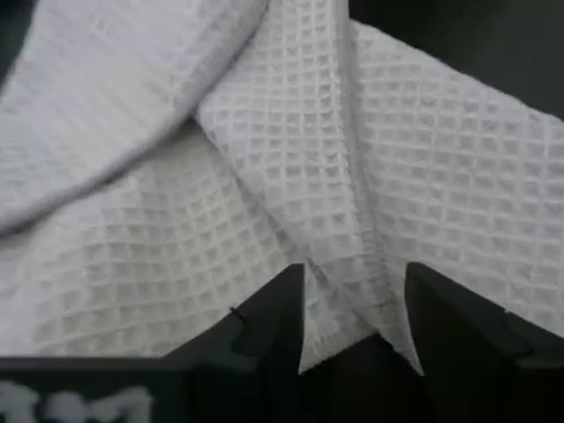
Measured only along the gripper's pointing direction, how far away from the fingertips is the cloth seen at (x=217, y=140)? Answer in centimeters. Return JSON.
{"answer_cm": 5.6}

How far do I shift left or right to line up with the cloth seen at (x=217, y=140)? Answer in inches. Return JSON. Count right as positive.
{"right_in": -2.0}

